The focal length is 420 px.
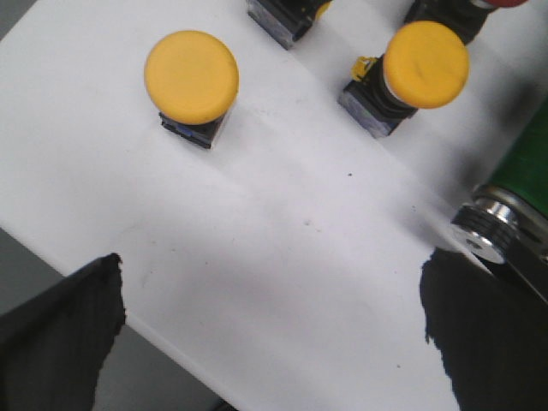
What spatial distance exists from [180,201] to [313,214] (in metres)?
0.078

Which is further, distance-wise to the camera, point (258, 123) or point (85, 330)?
point (258, 123)

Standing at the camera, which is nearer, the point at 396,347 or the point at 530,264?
the point at 530,264

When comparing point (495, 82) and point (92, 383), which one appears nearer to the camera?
point (92, 383)

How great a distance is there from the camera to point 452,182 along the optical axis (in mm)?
259

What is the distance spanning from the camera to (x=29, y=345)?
6.5 cm

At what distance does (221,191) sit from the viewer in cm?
24.4

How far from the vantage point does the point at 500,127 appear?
26.3 centimetres

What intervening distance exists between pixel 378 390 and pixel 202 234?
0.453ft

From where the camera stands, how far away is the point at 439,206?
0.257m

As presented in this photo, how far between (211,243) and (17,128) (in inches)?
4.88

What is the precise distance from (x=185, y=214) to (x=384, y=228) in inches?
4.65

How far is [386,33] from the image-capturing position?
260mm

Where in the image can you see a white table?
(282,258)

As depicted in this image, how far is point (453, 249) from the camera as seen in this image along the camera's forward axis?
0.257 m

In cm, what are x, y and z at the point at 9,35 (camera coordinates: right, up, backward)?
(-14.7, 8.4, -23.5)

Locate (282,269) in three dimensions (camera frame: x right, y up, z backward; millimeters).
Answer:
(5, -48, -245)

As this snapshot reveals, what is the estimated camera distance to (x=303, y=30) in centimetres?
22.9
